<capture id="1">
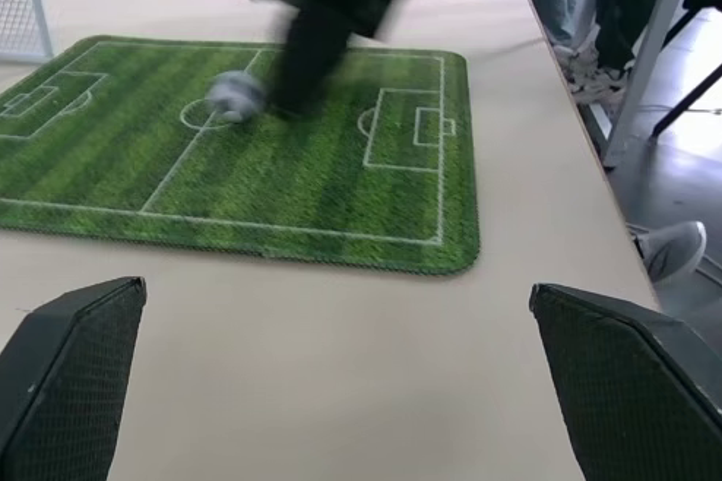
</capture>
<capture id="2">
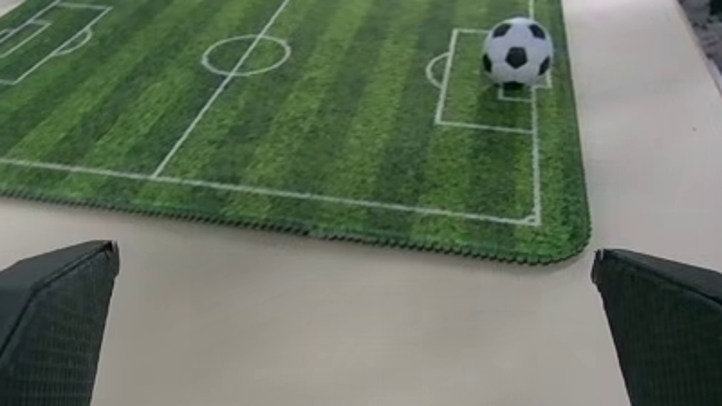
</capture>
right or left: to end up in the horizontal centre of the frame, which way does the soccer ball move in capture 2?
left

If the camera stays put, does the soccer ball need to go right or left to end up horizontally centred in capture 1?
right

